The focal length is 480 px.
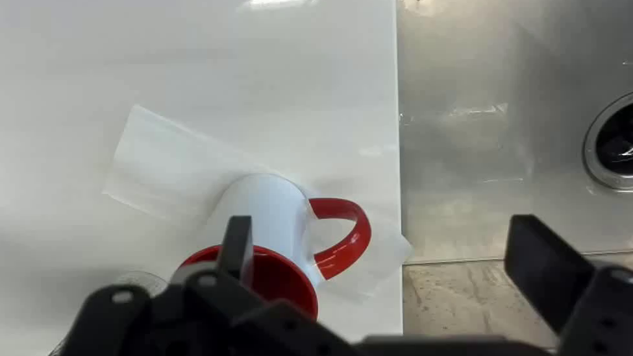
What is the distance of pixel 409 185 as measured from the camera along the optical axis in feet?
1.816

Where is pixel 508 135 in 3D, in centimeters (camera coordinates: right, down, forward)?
(20.7, -4.6, 52.6)

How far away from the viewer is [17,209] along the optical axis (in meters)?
0.379

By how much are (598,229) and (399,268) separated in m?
0.311

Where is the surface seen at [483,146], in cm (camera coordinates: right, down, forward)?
(18.2, -3.5, 53.1)

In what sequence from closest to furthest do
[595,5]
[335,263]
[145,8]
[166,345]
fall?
[166,345], [335,263], [145,8], [595,5]

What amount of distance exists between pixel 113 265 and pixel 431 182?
347 mm

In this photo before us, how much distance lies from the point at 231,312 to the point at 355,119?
0.834 ft

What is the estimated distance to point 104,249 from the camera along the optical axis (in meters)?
0.395

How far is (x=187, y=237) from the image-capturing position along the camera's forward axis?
0.388 metres

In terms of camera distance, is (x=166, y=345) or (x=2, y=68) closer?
(x=166, y=345)

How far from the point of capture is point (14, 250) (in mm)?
398

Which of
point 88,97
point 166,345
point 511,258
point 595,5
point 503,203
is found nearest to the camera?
point 166,345

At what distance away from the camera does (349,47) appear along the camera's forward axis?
32.0 cm

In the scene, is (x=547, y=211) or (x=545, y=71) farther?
(x=547, y=211)

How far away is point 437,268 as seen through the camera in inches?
23.22

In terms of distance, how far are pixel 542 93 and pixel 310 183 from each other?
29.1 cm

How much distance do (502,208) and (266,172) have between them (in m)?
0.325

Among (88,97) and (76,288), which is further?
(76,288)

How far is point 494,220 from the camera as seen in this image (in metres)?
0.569

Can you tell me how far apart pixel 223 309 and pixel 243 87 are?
249 millimetres

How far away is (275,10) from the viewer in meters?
0.310

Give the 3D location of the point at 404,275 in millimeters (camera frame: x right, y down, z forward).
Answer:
(105, 119, 585)
